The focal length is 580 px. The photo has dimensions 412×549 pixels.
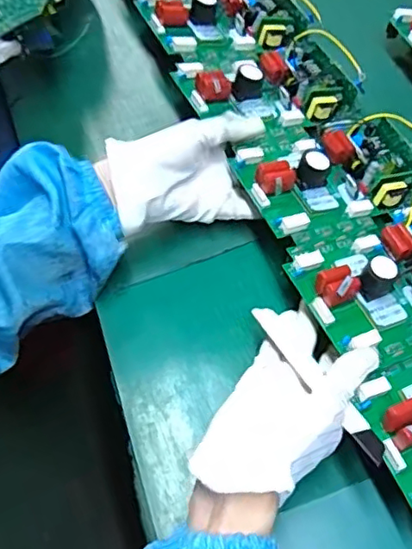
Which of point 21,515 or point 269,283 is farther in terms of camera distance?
point 21,515

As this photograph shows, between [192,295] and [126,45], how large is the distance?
33.9 centimetres

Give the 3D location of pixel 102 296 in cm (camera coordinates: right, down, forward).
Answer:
(-7.9, 1.8, 48.2)

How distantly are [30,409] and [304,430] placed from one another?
932 millimetres

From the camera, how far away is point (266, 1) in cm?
63.8

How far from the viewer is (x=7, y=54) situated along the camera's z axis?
545 mm

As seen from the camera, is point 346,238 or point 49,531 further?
point 49,531

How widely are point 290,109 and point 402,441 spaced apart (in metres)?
0.331

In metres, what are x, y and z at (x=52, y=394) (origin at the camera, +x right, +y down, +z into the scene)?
(-0.285, 0.232, 1.178)

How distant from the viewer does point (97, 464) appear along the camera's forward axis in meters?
1.108

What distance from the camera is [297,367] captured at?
40.4 centimetres

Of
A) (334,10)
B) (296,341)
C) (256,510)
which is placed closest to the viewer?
(256,510)

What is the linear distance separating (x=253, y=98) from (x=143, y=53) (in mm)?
176

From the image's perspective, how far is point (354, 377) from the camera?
1.205 ft

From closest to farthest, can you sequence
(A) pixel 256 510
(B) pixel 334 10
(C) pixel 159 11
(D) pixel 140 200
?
(A) pixel 256 510
(D) pixel 140 200
(C) pixel 159 11
(B) pixel 334 10

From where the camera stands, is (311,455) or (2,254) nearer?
(311,455)

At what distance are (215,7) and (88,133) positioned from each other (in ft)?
0.606

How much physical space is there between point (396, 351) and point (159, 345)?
181mm

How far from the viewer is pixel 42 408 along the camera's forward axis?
3.841ft

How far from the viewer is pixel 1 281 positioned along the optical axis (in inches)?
16.66

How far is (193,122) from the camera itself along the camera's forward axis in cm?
47.6

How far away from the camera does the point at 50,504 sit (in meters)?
1.093

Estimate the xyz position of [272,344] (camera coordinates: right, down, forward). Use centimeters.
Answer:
(5.1, 5.2, 42.3)
